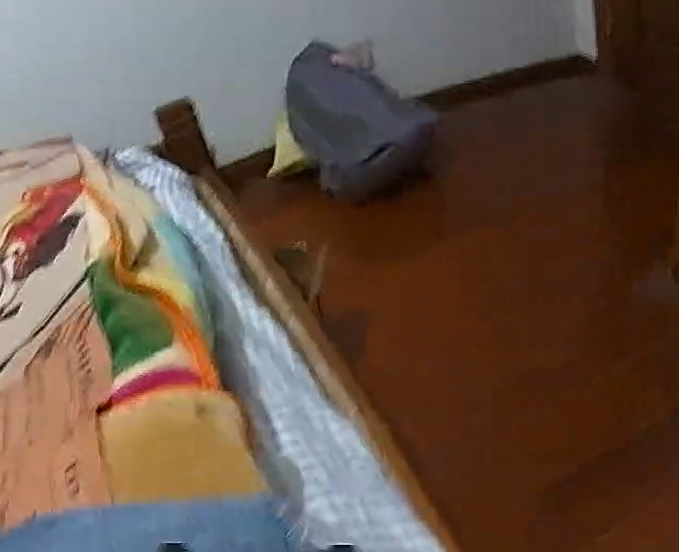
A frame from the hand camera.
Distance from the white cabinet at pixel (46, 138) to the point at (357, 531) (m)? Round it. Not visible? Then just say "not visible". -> not visible
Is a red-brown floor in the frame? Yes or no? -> Yes.
